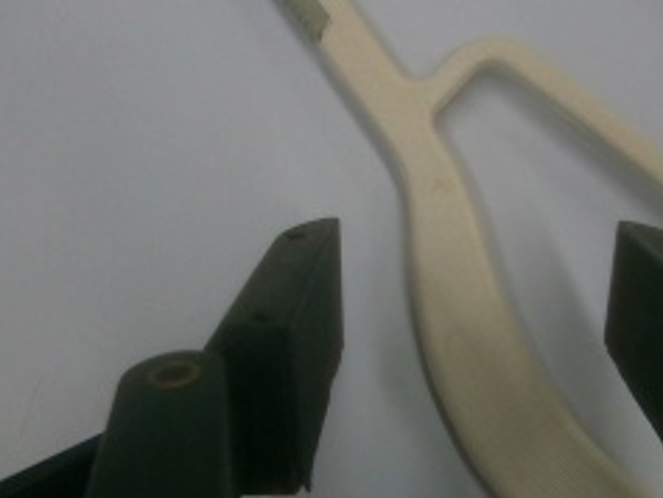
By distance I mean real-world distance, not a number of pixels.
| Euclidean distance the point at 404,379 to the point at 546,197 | 0.05m. |
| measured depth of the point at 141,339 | 0.13m. |
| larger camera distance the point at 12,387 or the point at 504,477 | The point at 12,387. |
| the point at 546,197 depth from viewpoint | 0.12m. |
